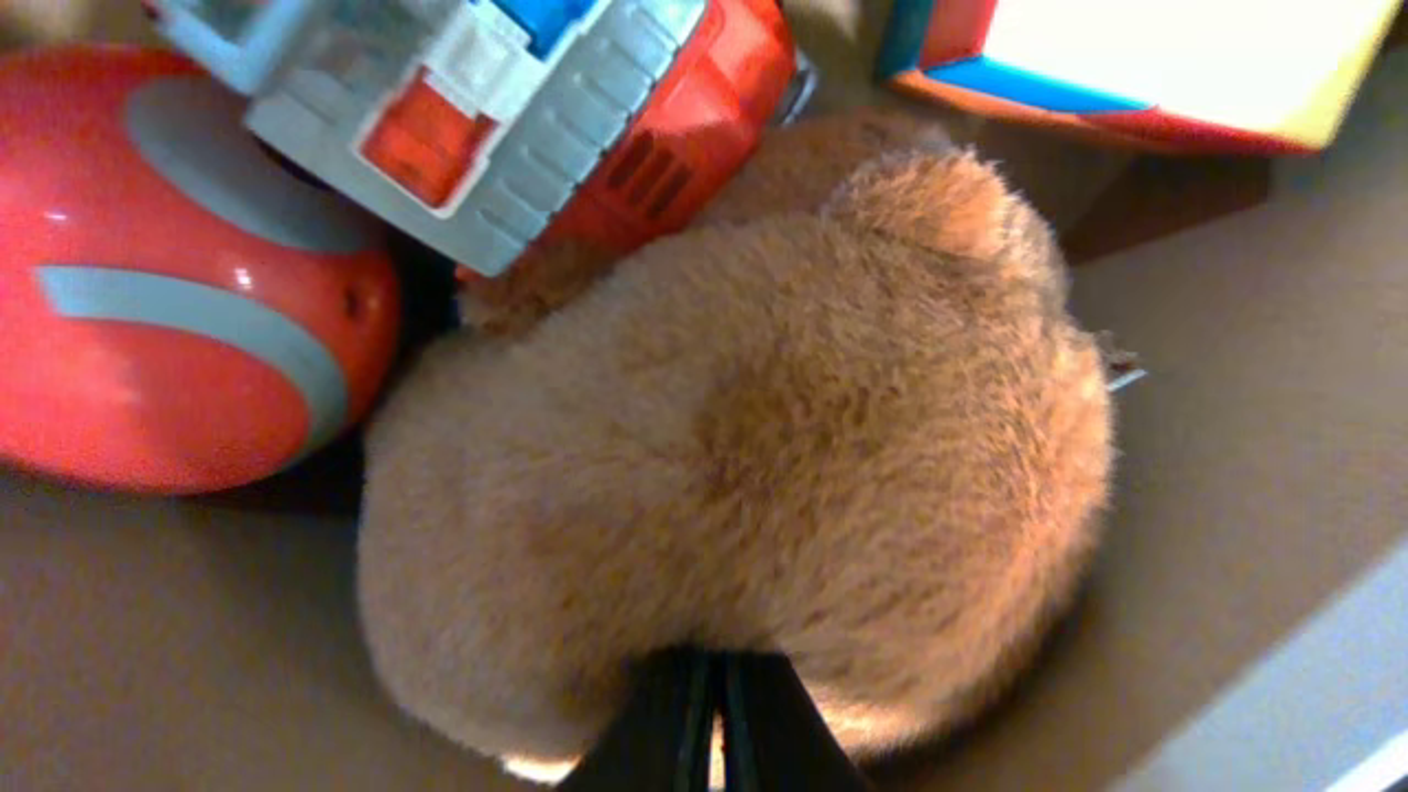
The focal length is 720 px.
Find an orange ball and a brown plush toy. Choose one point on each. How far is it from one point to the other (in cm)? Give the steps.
Orange ball: at (203, 300), depth ≈ 7.9 cm
Brown plush toy: at (755, 449), depth ≈ 7.7 cm
Offset across the image ≈ 6.4 cm
Depth offset = 7.9 - 7.7 = 0.2 cm
Total distance = sqrt(offset across the image^2 + depth offset^2) = sqrt(6.4^2 + 0.2^2) = 6.4 cm
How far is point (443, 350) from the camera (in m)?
0.097
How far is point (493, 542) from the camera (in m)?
0.083
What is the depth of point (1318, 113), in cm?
8.9
